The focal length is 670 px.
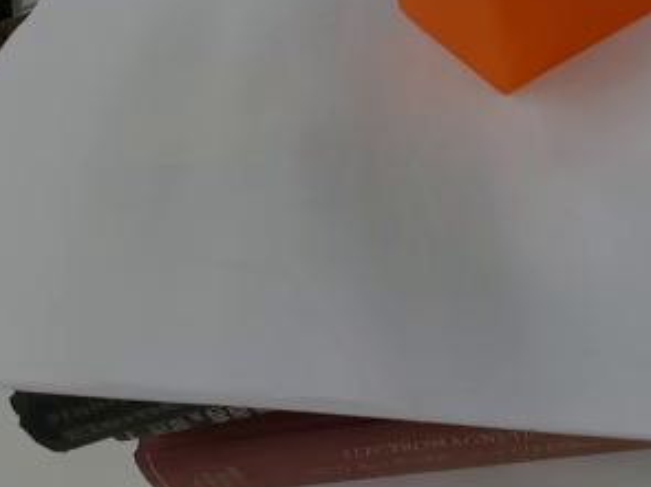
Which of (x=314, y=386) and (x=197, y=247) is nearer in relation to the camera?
(x=314, y=386)

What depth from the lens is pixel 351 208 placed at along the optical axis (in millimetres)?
150

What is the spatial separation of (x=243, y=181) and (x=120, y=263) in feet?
0.11

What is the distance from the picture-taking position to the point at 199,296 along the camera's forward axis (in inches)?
5.76

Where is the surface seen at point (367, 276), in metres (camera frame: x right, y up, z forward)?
(0.009, -0.007, 0.138)

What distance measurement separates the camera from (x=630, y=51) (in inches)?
6.03

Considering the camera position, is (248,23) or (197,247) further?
(248,23)

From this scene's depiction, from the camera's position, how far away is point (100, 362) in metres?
0.14

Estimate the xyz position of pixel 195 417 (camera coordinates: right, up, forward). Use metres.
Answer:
(-0.040, -0.054, 0.208)

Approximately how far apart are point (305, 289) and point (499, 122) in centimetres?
5.9

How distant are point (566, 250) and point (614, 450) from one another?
0.16 m

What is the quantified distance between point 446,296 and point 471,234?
15mm

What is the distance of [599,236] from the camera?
0.13 m

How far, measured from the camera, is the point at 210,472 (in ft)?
0.89

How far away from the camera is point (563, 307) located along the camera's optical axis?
0.12 m

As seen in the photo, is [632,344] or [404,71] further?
[404,71]

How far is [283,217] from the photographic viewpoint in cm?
15.3
